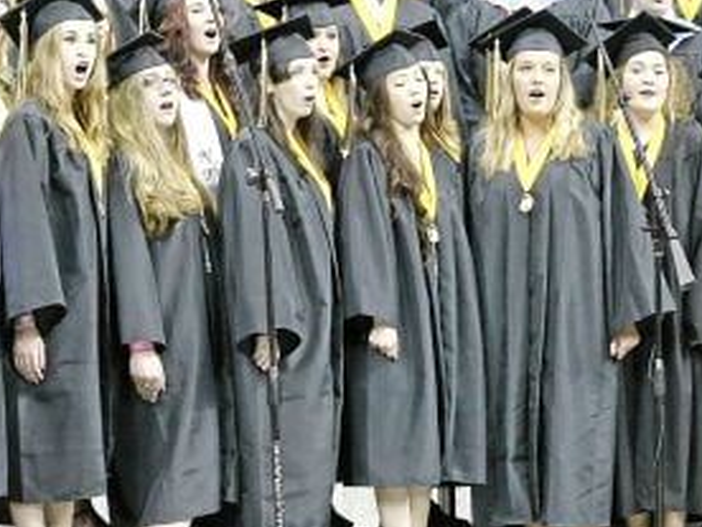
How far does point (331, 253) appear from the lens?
20.4ft

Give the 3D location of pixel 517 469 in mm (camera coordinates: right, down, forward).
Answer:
(468, 579, 6346)

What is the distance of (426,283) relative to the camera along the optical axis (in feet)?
20.7

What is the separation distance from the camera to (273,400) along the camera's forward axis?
508 centimetres

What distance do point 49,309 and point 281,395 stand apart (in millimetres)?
684

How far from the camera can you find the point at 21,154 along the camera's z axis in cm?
583

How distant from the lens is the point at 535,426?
250 inches

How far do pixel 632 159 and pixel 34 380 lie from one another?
1858mm

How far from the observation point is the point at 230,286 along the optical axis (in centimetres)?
602

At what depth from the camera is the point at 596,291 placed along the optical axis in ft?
20.9

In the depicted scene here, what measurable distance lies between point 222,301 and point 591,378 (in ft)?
3.52

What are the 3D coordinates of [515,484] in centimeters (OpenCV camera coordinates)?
(46, 62, 634)

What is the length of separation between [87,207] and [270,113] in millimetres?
646

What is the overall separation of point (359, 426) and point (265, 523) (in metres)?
0.41

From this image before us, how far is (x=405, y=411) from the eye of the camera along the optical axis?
623 centimetres

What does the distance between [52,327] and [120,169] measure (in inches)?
18.5

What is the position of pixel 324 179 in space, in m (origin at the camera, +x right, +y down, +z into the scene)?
(-0.07, -0.23, 6.31)

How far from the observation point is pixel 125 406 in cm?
606
